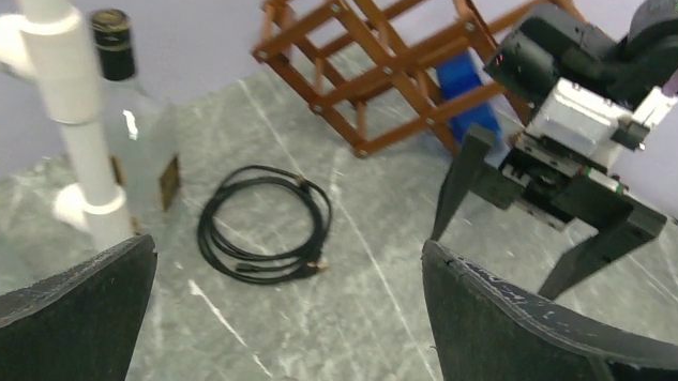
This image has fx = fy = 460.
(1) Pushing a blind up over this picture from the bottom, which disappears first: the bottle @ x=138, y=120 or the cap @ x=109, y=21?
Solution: the bottle
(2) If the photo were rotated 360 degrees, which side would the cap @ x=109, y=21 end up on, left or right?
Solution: left
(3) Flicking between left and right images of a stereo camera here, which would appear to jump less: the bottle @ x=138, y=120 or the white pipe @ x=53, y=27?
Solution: the bottle
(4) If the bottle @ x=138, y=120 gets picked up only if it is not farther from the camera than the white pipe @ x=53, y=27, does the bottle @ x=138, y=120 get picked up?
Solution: no
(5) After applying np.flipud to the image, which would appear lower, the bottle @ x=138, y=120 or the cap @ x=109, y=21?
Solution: the cap
